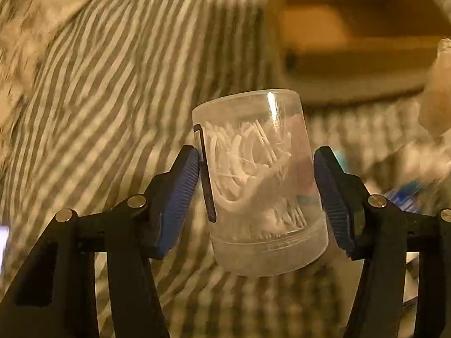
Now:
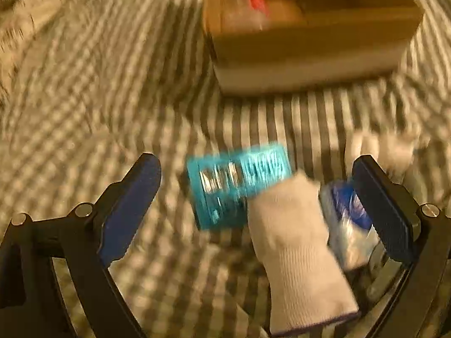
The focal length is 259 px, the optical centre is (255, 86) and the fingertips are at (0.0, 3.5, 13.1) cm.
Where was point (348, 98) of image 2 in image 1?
[395, 112]
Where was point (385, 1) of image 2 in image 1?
[425, 23]
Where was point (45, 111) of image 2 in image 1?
[79, 112]
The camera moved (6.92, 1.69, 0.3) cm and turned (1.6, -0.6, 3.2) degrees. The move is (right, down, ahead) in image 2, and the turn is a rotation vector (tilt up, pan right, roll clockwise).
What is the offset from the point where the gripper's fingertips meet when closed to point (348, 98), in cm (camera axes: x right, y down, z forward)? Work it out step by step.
Match in image 1: (395, 112)
Lens distortion: too large to triangulate
Estimated depth ≈ 28.1 cm
Right of the camera ≈ 10.6 cm
Down from the camera ≈ 1.4 cm
Offset = (right, down, depth) - fingertips = (10.6, 1.4, 28.1) - (0.0, 3.5, 13.1) = (10.6, -2.1, 15.0) cm
If I closed now, would that point be between the fingertips? no
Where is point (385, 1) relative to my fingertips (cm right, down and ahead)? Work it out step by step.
Match in image 1: (425, 23)
Lens distortion: too large to triangulate
Estimated depth ≈ 28.8 cm
Right of the camera ≈ 16.7 cm
Down from the camera ≈ -10.8 cm
Offset = (right, down, depth) - fingertips = (16.7, -10.8, 28.8) - (0.0, 3.5, 13.1) = (16.7, -14.3, 15.7) cm
If I closed now, would that point be between the fingertips? no
